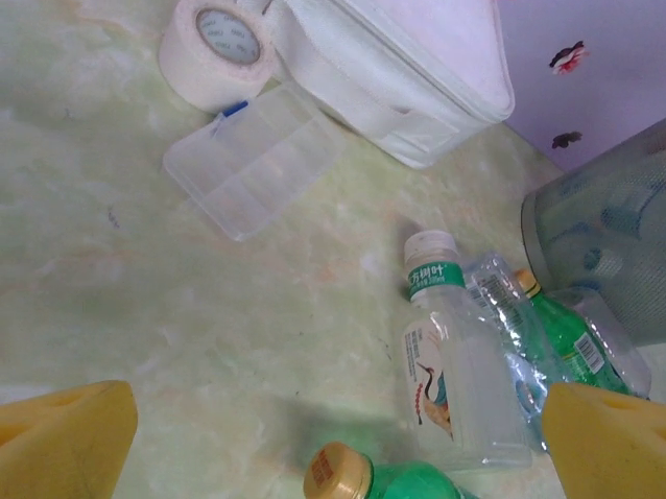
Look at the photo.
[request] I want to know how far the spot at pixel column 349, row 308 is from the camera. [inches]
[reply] 10.9
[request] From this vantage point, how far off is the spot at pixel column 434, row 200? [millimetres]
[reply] 388
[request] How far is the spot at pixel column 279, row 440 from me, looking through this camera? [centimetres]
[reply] 21.6
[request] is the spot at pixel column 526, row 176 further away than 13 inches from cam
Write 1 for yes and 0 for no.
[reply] 1
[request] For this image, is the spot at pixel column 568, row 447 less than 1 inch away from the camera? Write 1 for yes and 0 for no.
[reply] 0
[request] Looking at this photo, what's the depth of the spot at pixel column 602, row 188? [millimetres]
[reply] 407
